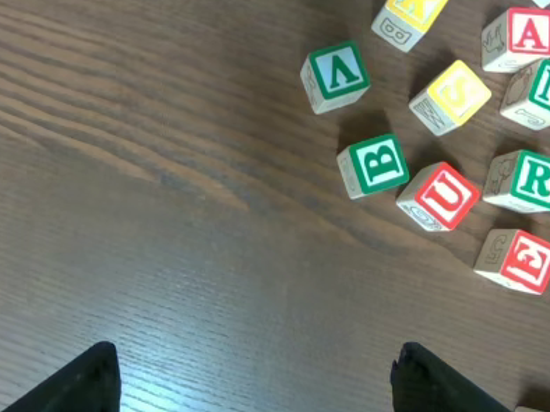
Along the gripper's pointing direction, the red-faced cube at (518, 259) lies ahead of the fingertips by 154 millimeters.
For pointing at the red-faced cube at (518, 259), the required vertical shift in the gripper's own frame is down.
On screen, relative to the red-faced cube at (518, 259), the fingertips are lower.
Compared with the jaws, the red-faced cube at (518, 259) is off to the right.
